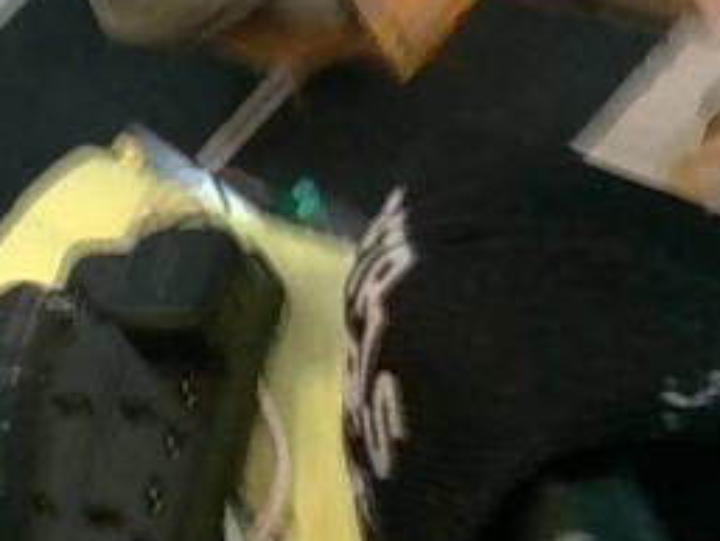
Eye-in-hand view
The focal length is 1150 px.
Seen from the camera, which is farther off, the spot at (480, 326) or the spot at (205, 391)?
spot at (205, 391)

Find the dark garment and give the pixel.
(659, 393)

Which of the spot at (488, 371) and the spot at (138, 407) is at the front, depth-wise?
spot at (488, 371)

